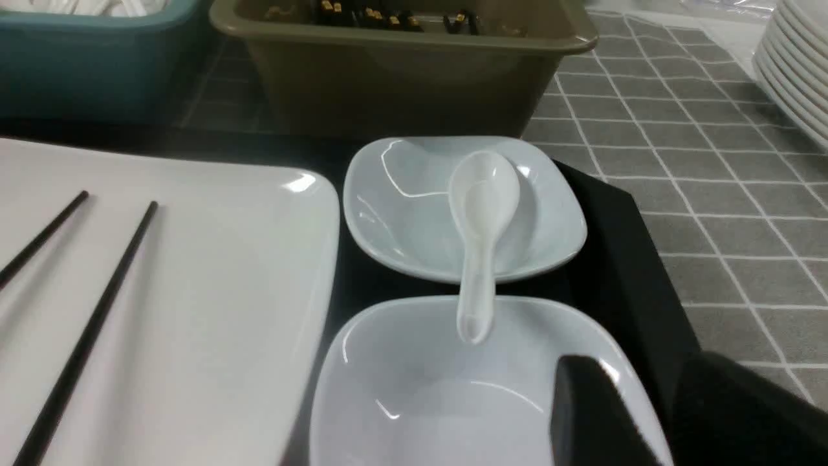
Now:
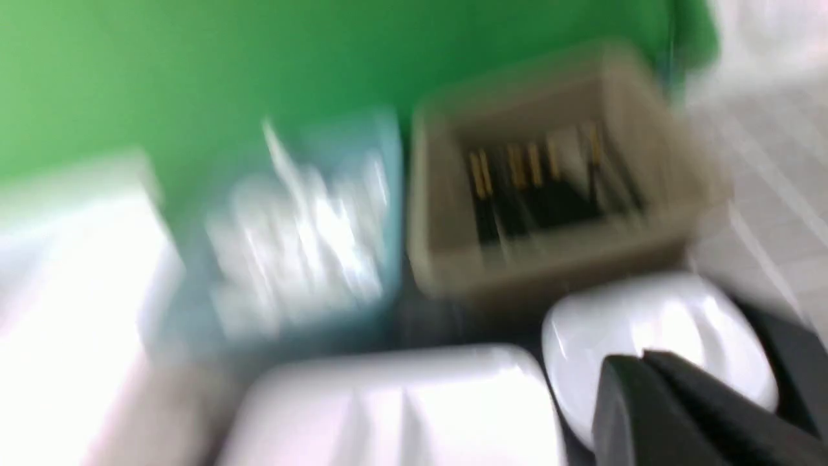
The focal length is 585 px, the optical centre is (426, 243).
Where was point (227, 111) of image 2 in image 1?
out of view
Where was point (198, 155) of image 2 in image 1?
out of view
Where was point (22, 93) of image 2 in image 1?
out of view
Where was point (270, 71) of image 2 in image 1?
out of view
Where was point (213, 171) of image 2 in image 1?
out of view
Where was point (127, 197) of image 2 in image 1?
out of view
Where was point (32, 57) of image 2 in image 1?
out of view
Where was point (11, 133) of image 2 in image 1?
out of view
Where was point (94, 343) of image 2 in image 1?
out of view
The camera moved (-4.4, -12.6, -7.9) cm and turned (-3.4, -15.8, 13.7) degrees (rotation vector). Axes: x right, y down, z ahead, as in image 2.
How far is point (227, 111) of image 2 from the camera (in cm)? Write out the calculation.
Same point in image 1: out of view, so can't triangulate
Depth by eye ~ 67.1 cm
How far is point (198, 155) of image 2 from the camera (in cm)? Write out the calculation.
Same point in image 1: out of view, so can't triangulate
Depth by eye ~ 71.2 cm
